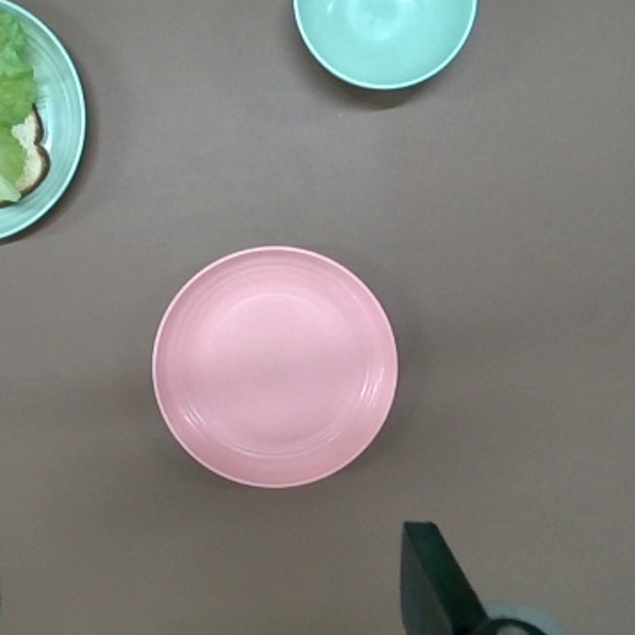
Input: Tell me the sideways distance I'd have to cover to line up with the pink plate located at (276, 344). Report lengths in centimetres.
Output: Roughly 3.7 cm to the right for the pink plate located at (276, 344).
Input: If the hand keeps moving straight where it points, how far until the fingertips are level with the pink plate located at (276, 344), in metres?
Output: Approximately 0.412 m.
